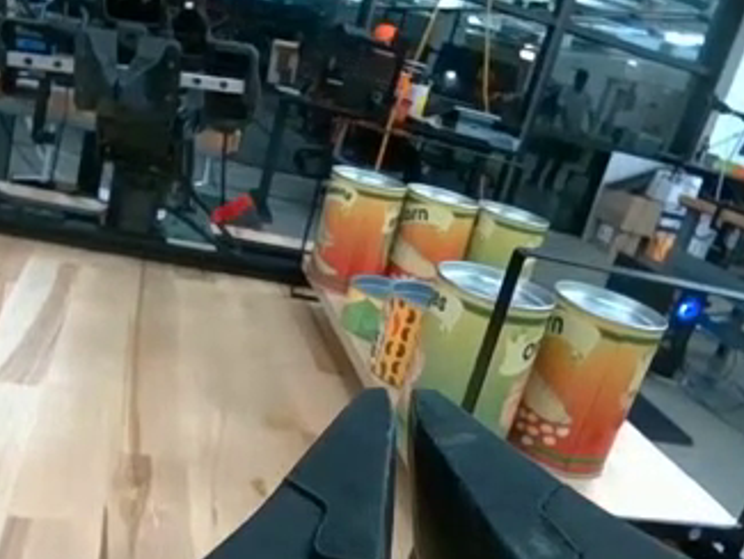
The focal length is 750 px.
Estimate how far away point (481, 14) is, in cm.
382.8
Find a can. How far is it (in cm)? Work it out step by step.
Pixel: (605, 331)
Edges: (536, 364), (634, 397)
Apparent size = √((634 − 536)² + (397 − 364)²) = 103 px
Real size ≈ 5.9 cm
Distance = focal length × real size ÷ apparent size = 750 × 5.9 ÷ 103 = 43.0 cm
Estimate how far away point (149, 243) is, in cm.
64.8
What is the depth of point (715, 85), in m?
4.539
